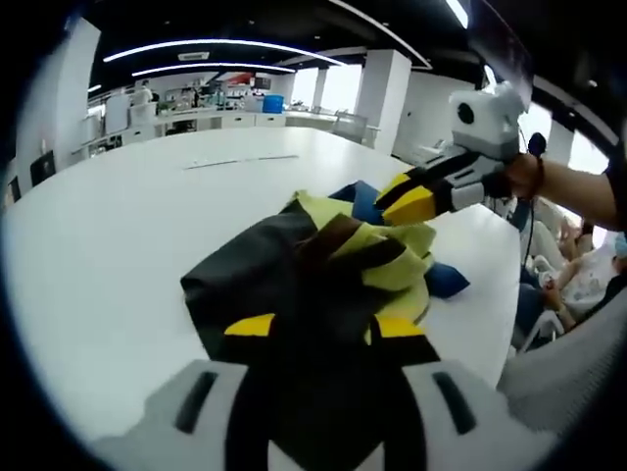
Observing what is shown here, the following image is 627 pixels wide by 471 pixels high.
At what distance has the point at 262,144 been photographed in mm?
599

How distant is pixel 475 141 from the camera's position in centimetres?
15.6

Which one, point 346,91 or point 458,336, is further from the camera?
point 346,91

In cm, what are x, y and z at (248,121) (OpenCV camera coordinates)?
(-87.5, -129.6, 208.3)

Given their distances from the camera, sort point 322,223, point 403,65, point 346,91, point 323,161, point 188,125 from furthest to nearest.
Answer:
point 346,91 → point 188,125 → point 403,65 → point 323,161 → point 322,223

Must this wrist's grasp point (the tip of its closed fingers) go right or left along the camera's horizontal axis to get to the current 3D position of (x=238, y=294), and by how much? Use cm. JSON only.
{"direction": "left", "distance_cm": 5.8}

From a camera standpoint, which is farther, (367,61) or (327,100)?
(327,100)

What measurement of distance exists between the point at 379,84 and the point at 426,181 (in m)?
4.57

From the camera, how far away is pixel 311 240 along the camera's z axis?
139 millimetres

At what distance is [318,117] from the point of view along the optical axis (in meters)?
2.96

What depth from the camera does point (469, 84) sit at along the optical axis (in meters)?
2.78

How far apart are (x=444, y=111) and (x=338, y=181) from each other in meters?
4.84

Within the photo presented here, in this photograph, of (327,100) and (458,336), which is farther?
(327,100)

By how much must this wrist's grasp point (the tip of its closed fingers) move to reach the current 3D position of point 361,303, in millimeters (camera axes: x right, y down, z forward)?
(32, 5, 27)

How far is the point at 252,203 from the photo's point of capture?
0.926 feet

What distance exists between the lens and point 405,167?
68.0 centimetres

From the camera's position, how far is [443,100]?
3.40 meters

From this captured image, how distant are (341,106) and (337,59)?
1597 mm

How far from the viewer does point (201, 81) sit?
4.28m

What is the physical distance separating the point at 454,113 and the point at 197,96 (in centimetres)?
629.3

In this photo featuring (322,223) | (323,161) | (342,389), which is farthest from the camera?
(323,161)

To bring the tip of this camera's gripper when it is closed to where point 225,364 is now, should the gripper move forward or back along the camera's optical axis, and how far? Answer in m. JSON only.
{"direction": "back", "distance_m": 0.063}

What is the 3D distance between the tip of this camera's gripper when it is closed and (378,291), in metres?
0.06

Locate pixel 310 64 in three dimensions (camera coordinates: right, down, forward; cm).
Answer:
(-40.5, -541.0, 510.0)

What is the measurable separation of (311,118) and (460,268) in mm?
3030

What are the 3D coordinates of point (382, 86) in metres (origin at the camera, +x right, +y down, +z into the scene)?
(1.248, -2.997, 3.409)

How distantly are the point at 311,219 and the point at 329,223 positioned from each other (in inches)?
2.78
